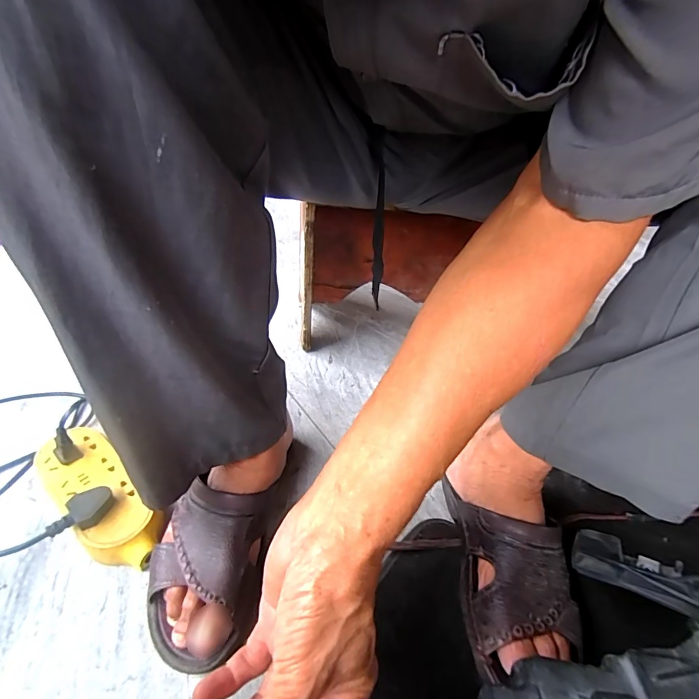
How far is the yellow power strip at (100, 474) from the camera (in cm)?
42.9
